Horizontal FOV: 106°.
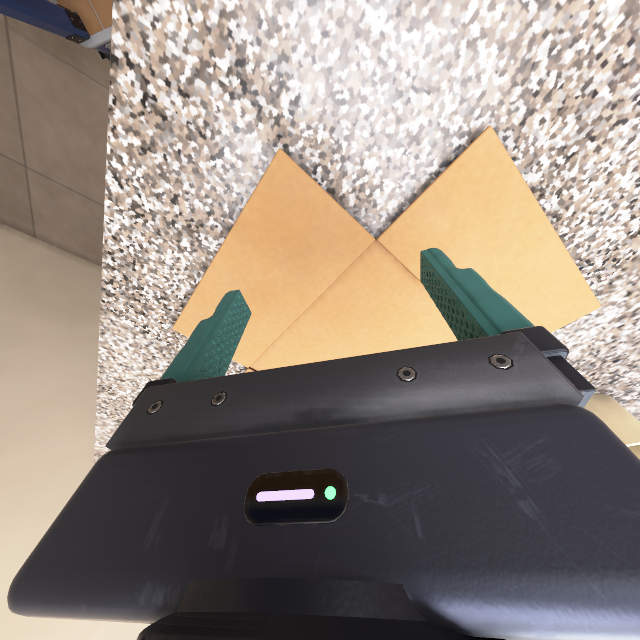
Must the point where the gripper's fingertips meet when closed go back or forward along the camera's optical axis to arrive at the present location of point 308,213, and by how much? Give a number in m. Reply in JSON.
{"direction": "forward", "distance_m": 0.043}

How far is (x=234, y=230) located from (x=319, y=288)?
91 millimetres

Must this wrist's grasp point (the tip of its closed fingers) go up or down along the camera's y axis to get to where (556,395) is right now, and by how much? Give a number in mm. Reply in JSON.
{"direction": "down", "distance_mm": 37}

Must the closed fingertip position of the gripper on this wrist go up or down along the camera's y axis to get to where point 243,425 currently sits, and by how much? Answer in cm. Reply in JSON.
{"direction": "down", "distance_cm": 4.7}

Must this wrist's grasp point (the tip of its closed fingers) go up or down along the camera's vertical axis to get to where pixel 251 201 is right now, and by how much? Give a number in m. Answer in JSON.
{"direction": "up", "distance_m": 0.072}

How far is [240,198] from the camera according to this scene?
0.199m

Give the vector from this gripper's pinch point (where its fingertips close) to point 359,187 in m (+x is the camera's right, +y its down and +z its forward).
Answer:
(0.027, -0.084, 0.041)

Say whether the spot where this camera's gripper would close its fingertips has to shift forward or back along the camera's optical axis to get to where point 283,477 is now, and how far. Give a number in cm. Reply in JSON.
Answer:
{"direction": "back", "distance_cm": 10.6}

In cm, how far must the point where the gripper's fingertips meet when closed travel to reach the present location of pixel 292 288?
9.2

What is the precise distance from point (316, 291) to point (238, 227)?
8.9cm

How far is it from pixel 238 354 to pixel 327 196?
206mm

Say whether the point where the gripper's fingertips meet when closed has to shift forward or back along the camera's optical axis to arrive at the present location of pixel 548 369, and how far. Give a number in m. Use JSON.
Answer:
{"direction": "back", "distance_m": 0.100}

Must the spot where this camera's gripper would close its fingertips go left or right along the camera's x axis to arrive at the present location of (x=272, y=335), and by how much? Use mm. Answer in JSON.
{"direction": "left", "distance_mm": 59}

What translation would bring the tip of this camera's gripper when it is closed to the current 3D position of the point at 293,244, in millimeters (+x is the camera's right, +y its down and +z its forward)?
(-28, -44, 59)

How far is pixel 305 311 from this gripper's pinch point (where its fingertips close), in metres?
0.109

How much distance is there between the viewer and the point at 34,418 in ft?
2.531

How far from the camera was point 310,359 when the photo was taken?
302mm

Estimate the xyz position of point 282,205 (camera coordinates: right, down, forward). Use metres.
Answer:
(-0.030, -0.091, 0.191)

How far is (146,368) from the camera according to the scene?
0.334 metres

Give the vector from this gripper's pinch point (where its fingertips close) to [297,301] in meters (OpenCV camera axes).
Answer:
(-0.028, 0.003, 0.095)
